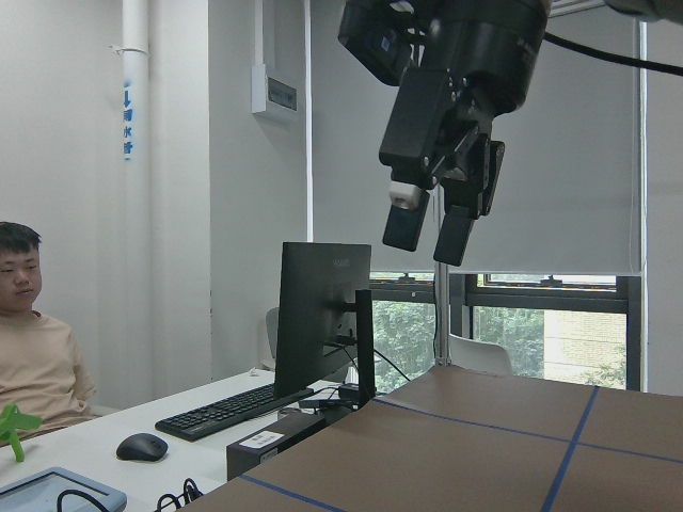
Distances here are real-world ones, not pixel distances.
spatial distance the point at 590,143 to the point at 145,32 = 2.11m
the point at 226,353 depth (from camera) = 2.35m
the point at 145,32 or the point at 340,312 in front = the point at 340,312
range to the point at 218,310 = 2.30m
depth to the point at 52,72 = 2.15m
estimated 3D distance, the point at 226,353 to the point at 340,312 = 1.28m
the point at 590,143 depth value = 2.24m
